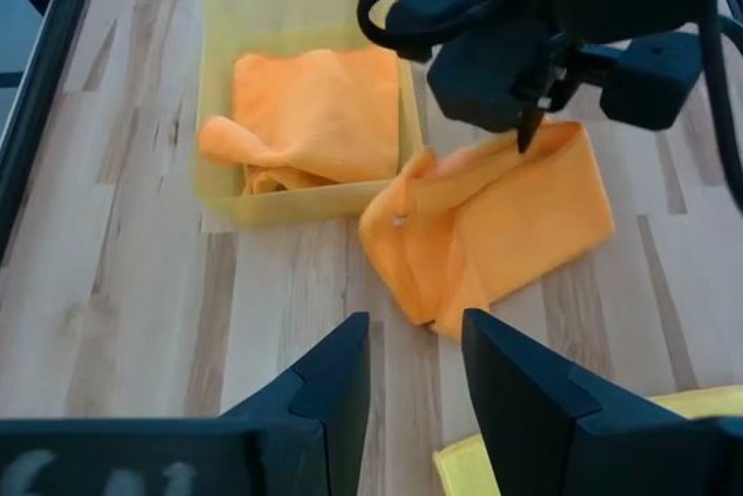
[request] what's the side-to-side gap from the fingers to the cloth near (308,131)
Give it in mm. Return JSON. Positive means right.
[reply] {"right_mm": -63}
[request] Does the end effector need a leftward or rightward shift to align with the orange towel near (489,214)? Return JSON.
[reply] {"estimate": "right"}
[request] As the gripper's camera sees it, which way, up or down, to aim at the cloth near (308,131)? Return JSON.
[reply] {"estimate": "up"}
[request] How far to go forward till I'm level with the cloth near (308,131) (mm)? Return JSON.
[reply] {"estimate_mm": 278}
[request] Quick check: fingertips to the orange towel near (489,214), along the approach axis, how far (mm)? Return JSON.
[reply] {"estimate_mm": 245}
